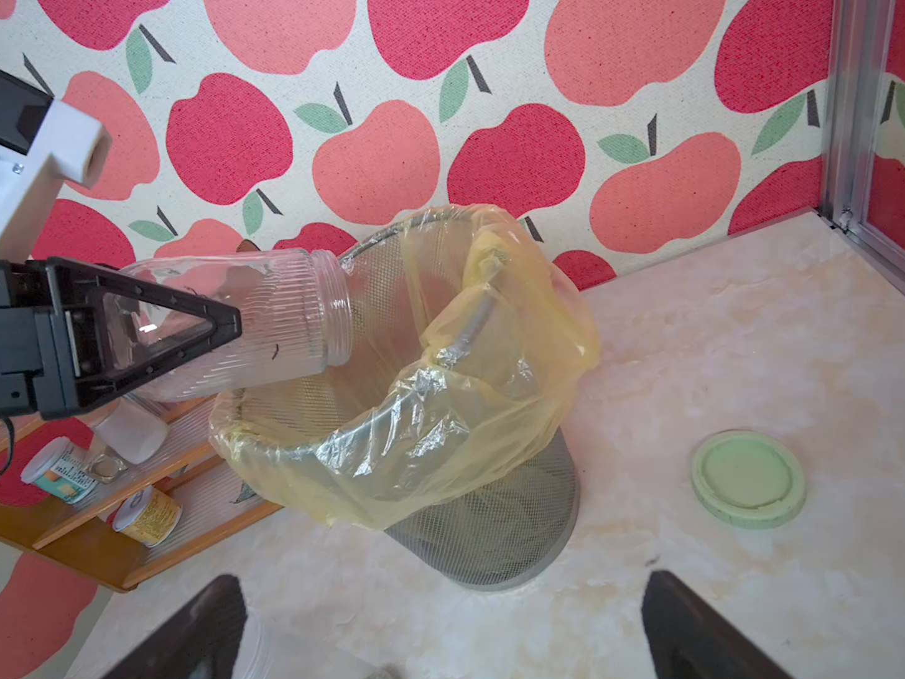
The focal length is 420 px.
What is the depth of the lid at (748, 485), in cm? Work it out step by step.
Real span: about 8.3 cm
Opposite edges: (748, 430), (748, 528)
Span in the image = 528 - 430 = 98 px
Depth = focal length * real span / span in the image = 420 * 8.3 / 98 = 35.6 cm
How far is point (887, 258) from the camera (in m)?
0.448
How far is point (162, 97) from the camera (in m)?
0.551
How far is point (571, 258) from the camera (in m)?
0.639
